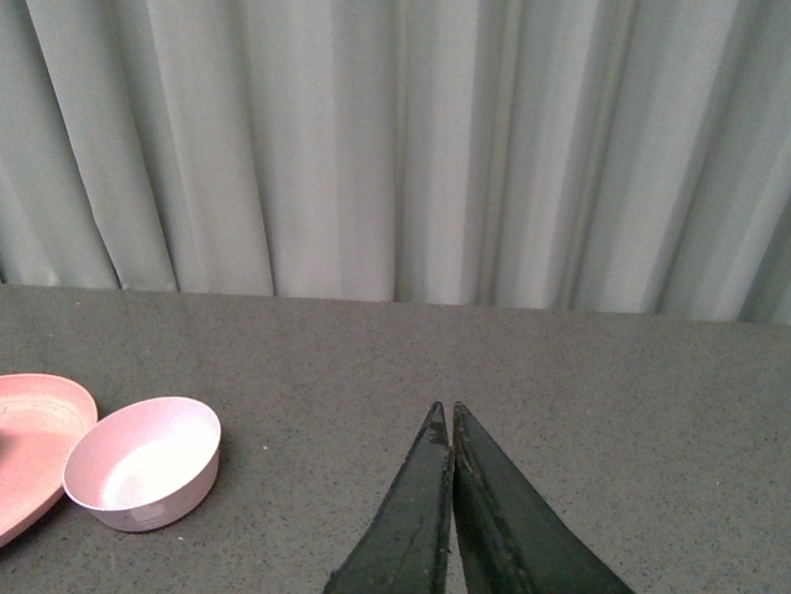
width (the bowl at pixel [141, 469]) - 12 cm
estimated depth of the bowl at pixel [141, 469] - 44 cm
